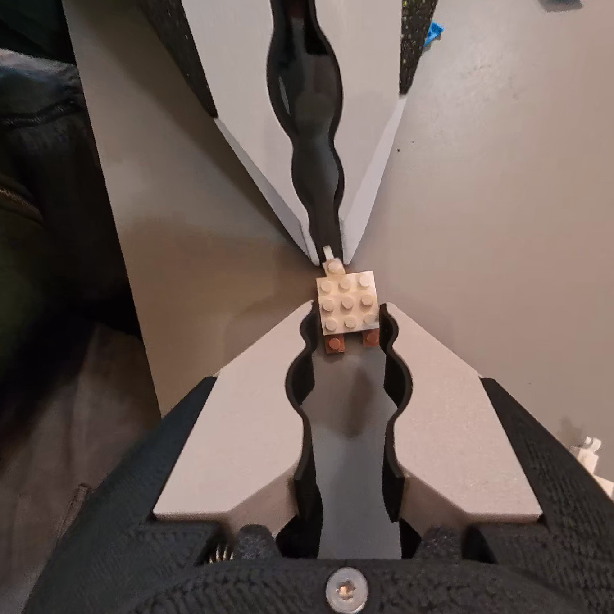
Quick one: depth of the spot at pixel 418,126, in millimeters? The spot at pixel 418,126 sits about 177 millimeters away.
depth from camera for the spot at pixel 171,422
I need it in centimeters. 8.4 centimeters from the camera.
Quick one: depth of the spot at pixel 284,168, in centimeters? Around 13.3 centimeters.
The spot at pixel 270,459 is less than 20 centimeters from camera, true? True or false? True.
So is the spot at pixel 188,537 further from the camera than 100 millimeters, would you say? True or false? False.
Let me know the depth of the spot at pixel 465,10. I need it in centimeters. Maybe 18.9 centimeters.
